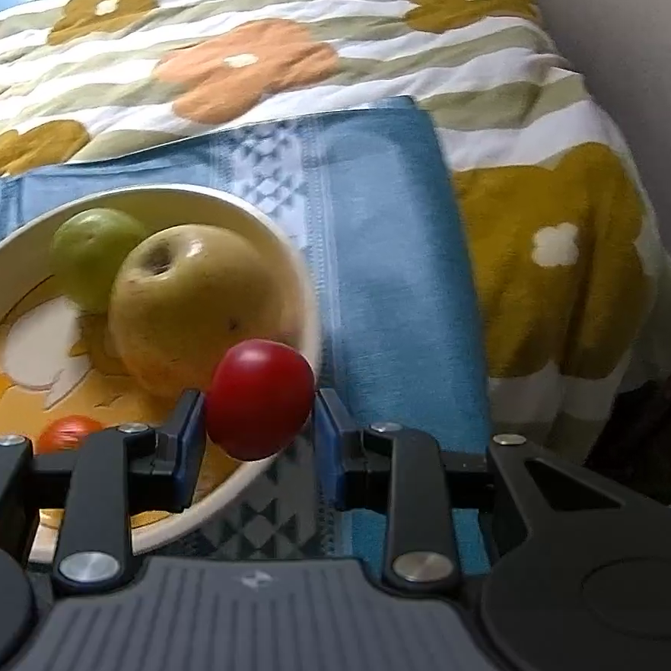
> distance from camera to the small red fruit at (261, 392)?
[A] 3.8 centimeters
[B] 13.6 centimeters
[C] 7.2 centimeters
[B] 13.6 centimeters
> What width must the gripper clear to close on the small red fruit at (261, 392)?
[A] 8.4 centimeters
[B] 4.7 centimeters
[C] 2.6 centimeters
[C] 2.6 centimeters
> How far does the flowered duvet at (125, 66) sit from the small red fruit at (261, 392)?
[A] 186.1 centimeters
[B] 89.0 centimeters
[B] 89.0 centimeters
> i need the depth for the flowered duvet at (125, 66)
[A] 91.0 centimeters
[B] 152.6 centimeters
[A] 91.0 centimeters
